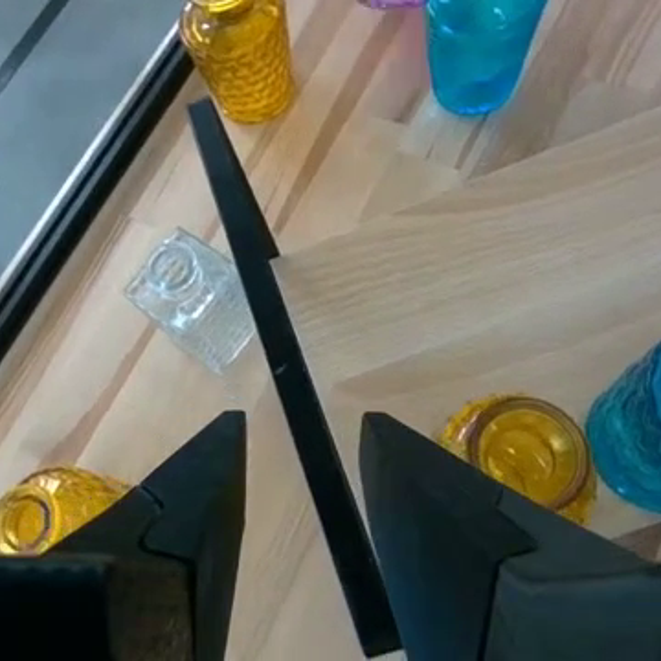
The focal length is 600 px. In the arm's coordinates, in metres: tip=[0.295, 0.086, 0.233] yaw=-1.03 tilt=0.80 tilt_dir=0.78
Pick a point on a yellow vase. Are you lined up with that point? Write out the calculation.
Yellow vase: at (513, 434)
Where the gripper would land if it went straight down: (349, 495)
Error right in the picture ≈ 0.050 m
Error up in the picture ≈ 0.020 m
Picture right, in the arm's axes = (cos(yaw), sin(yaw)) = (cos(-1.03), sin(-1.03)) = (0.515, -0.857)
Picture up, in the arm's axes = (-sin(yaw), cos(yaw)) = (0.857, 0.515)
Move = error right * picture right + error up * picture up = 0.050 * (0.515, -0.857) + 0.020 * (0.857, 0.515) = (0.043, -0.033) m
Target = tip + move = (0.295, 0.086) + (0.043, -0.033) = (0.338, 0.053) m
Length of the move = sqrt(0.043^2 + (-0.033)^2) = 0.054 m
Lined up (within 0.02 m)? 0.054 >= 0.02, so no
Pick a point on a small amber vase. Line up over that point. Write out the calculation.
Small amber vase: at (235, 33)
Where the gripper would land if it went straight down: (349, 495)
Error right in the picture ≈ -0.060 m
Error up in the picture ≈ 0.302 m
Picture right, in the arm's axes = (cos(yaw), sin(yaw)) = (cos(-1.03), sin(-1.03)) = (0.515, -0.857)
Picture up, in the arm's axes = (-sin(yaw), cos(yaw)) = (0.857, 0.515)
Move = error right * picture right + error up * picture up = -0.060 * (0.515, -0.857) + 0.302 * (0.857, 0.515) = (0.228, 0.207) m
Target = tip + move = (0.295, 0.086) + (0.228, 0.207) = (0.523, 0.293) m
Length of the move = sqrt(0.228^2 + 0.207^2) = 0.308 m
Lined up before moving (within 0.02 m)? 0.308 >= 0.02, so no
